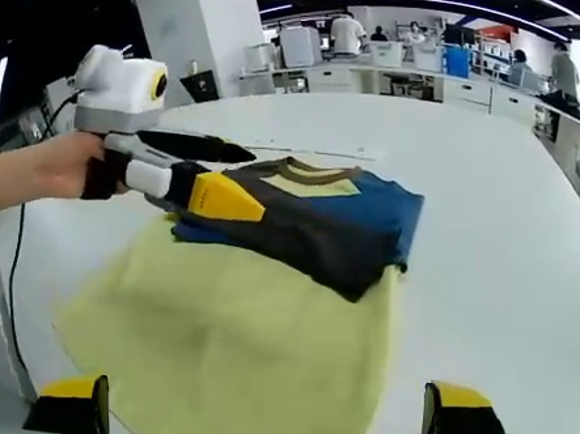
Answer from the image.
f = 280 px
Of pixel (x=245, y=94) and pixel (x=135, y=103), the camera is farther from pixel (x=245, y=94).
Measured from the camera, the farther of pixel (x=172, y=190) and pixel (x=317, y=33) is pixel (x=317, y=33).
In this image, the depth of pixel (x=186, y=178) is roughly one hundred seventy-four millimetres.
